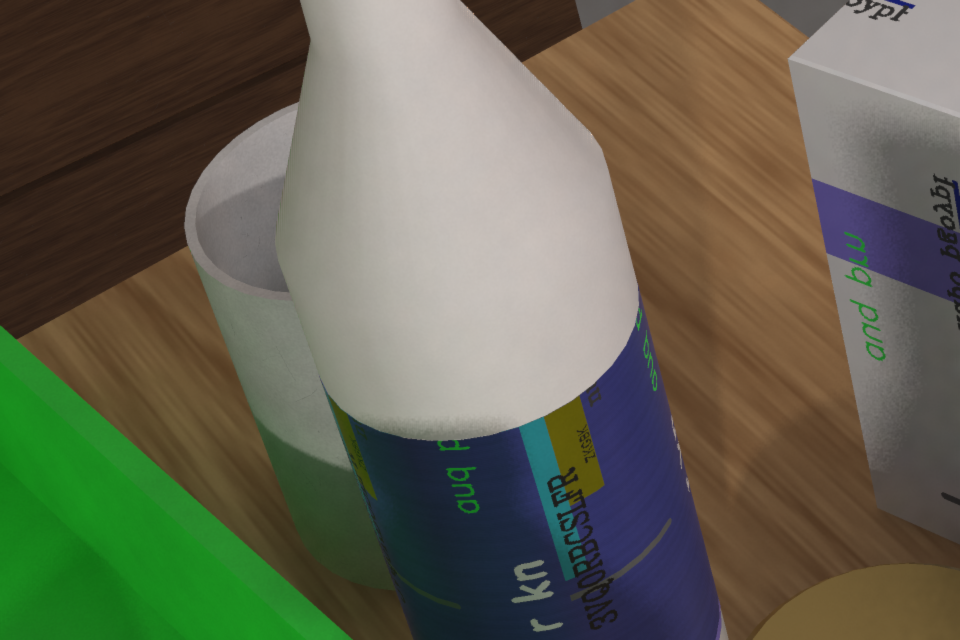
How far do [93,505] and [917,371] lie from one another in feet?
0.771

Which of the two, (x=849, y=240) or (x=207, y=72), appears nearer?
(x=849, y=240)

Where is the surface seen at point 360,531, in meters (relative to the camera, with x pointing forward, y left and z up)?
(0.848, 0.033, -0.058)

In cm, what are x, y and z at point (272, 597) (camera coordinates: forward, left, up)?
(76.4, 5.1, -6.9)

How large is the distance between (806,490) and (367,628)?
0.127m

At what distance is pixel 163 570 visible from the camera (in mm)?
836

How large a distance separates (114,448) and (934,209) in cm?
22.9

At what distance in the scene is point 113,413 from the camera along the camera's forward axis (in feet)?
3.097

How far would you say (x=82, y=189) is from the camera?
173.9 centimetres

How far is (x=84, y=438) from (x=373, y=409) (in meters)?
0.163

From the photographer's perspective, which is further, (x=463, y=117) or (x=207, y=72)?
(x=207, y=72)

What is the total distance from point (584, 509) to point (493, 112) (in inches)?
4.06

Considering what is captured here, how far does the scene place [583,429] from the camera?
68.8cm

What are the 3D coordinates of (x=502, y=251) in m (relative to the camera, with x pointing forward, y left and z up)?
(0.654, -0.005, 0.015)

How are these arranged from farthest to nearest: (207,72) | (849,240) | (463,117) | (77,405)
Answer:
(207,72), (77,405), (849,240), (463,117)

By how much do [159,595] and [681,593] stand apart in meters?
0.181

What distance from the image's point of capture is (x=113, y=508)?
0.843 meters

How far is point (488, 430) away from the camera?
67.8cm

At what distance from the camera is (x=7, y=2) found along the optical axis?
1.642m

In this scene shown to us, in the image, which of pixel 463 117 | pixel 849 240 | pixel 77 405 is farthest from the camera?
pixel 77 405

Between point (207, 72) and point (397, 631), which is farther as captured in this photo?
point (207, 72)

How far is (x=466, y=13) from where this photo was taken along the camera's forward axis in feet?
2.138

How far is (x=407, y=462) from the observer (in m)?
0.691
